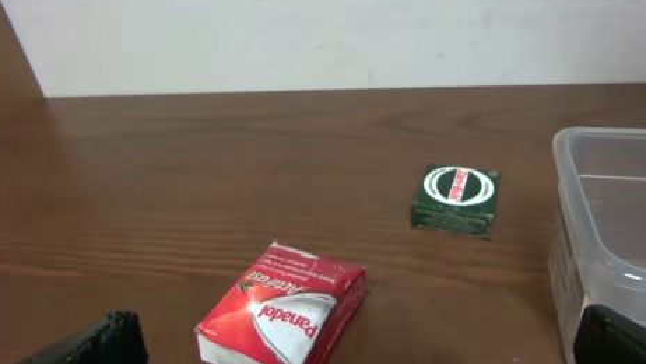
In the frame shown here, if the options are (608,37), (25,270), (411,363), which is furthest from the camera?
(608,37)

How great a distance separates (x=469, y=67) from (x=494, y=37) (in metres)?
0.05

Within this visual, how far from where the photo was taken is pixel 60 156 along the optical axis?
54.8cm

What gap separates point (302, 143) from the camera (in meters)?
0.51

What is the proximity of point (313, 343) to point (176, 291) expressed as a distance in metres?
0.14

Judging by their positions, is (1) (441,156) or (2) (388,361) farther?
(1) (441,156)

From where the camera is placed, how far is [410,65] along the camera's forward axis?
585 mm

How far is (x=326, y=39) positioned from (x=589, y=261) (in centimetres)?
45.5

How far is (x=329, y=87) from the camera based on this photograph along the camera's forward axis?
0.62 metres

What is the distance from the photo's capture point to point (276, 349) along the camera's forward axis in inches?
9.74

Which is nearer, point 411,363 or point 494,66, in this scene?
point 411,363

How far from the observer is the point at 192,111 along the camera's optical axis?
24.26 inches

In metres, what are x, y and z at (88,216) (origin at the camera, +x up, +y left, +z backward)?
(-0.032, 0.219, -0.437)

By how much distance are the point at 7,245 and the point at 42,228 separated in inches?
1.14

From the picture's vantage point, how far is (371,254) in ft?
1.15

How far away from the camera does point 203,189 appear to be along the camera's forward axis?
0.45 m

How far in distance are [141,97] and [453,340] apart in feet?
1.89

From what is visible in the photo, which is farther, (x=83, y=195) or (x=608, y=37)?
(x=608, y=37)

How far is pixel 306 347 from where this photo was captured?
248 mm

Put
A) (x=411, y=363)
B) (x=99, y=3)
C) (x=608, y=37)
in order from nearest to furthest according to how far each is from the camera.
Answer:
(x=411, y=363)
(x=608, y=37)
(x=99, y=3)

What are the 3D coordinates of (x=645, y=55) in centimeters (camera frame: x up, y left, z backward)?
(15.5, -39.4, -52.5)

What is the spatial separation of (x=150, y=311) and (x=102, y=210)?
0.519 ft

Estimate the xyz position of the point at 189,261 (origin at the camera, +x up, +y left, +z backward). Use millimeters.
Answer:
(-63, 106, -369)
